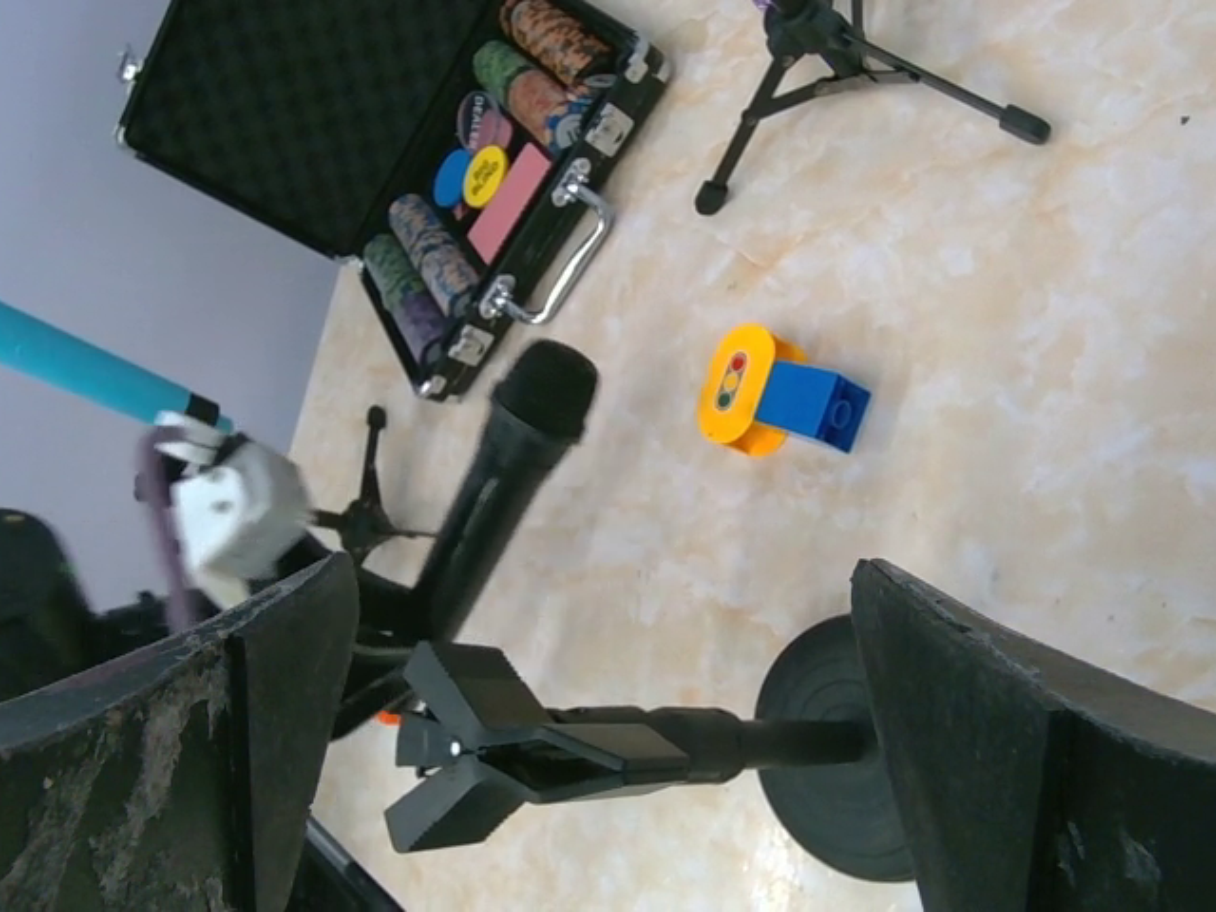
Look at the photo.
The width of the blue block near (812, 403) is 3.1 centimeters.
Along its longest axis, the blue block near (812, 403) measures 4.8 centimeters.
In this image, the depth of the tripod stand near (835, 37) is roughly 39.1 centimeters.
